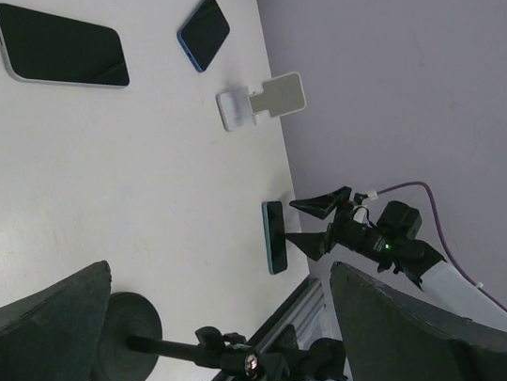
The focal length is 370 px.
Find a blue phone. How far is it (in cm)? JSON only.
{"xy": [204, 33], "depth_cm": 59.7}
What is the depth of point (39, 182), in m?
0.357
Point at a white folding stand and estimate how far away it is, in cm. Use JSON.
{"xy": [283, 96], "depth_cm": 63.0}
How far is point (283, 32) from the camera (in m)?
0.817
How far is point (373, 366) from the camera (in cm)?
10.6
